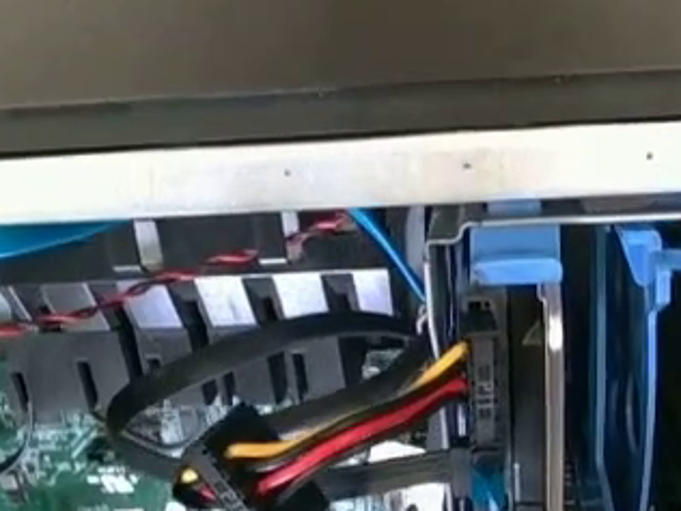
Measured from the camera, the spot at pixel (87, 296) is 23.6 centimetres away.
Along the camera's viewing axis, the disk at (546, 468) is 17.1 centimetres out.
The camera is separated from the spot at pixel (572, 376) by 20.4 centimetres.
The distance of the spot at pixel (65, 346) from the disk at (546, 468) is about 14.3 centimetres.
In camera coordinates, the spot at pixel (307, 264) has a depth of 22.0 centimetres.
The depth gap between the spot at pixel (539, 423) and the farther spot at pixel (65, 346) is 7.9 centimetres.
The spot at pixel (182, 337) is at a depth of 24.0 centimetres.
